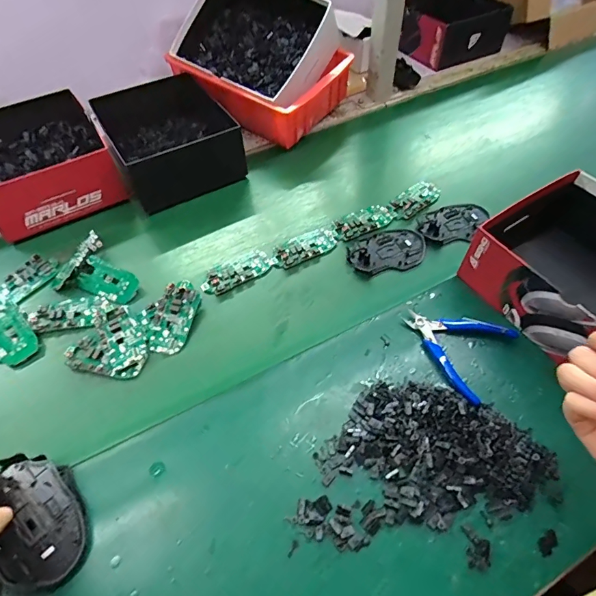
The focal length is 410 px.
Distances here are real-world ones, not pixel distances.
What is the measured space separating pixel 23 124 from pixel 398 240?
0.68 meters

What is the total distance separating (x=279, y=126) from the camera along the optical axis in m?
0.68

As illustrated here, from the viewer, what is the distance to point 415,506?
383 millimetres

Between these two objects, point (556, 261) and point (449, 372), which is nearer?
point (449, 372)

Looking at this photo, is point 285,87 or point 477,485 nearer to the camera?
point 477,485

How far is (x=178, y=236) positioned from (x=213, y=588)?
599 mm

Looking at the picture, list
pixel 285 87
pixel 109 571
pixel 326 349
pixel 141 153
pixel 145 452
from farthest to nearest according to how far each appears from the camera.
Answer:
pixel 141 153
pixel 285 87
pixel 326 349
pixel 145 452
pixel 109 571

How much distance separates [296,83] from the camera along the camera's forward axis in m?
0.67

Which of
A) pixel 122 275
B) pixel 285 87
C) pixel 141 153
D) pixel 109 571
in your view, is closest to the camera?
pixel 109 571

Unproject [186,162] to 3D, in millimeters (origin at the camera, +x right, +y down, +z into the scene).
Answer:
(-163, -198, 594)

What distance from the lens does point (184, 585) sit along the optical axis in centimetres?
35.3

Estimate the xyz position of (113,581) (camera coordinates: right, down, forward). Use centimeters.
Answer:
(-16.1, 24.7, 35.4)

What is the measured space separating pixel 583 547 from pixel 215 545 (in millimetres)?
331

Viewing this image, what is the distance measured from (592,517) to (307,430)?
27.7cm

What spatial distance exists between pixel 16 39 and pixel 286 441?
1.39 m

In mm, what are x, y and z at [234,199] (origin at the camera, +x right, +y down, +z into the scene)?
(-120, -187, 773)

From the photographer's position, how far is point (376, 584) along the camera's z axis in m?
0.35

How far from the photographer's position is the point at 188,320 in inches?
20.11

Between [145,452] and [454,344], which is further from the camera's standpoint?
[454,344]

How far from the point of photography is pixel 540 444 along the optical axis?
0.41m

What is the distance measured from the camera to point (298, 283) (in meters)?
0.56

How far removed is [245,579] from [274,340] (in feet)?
0.80

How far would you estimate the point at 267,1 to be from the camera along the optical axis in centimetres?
71.7
